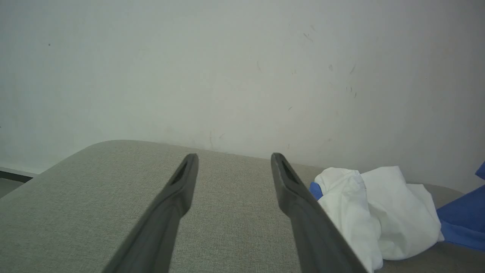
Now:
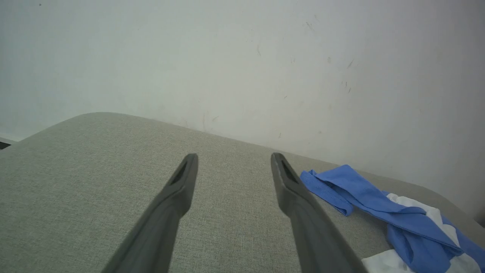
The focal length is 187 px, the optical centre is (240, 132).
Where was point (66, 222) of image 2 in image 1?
[79, 260]
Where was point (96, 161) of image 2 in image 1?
[107, 193]
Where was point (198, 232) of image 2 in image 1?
[211, 263]
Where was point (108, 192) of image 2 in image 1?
[119, 225]
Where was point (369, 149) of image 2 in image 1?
[383, 153]
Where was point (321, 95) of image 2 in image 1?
[326, 103]
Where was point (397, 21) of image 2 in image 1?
[395, 22]
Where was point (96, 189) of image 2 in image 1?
[107, 222]
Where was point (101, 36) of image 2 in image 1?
[107, 68]
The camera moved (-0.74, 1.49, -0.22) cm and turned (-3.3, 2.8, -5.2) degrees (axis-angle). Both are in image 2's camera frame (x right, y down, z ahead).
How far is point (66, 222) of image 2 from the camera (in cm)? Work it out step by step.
Match in image 1: (79, 260)
Lens distortion: too large to triangulate
Estimated depth ≈ 20.0 cm
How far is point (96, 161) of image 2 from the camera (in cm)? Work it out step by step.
Match in image 1: (107, 193)
Lens distortion: small
Without the rotation = (107, 193) rotated by (3.3, -2.8, 5.2) degrees = (90, 170)
Shift in y = 170 − 161 = 9 px, too small to triangulate
Estimated depth ≈ 29.0 cm
